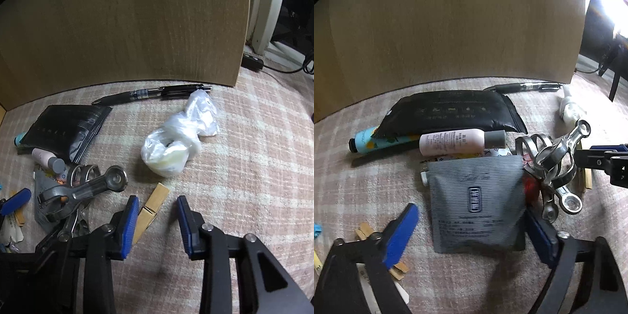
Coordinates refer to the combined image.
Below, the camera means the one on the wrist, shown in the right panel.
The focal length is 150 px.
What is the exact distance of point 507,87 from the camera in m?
0.168

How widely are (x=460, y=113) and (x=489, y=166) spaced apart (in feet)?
0.182

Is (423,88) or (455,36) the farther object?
(423,88)

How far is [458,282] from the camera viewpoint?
0.263 feet

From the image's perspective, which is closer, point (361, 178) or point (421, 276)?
point (421, 276)

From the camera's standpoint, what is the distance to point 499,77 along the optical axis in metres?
0.188

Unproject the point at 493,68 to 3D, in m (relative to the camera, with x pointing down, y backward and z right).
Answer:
(-0.120, -0.174, 0.030)

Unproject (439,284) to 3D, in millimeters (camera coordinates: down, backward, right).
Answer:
(94, -79, -24)

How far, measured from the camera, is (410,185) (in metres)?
0.114

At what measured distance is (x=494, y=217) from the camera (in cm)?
9.4

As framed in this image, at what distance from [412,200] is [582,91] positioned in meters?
0.301

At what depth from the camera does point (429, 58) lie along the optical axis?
0.476 feet

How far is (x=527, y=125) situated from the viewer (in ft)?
0.471

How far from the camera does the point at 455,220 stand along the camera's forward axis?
0.096m

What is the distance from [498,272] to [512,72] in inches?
9.12

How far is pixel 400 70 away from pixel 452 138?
0.127m

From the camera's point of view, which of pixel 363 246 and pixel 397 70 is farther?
pixel 397 70

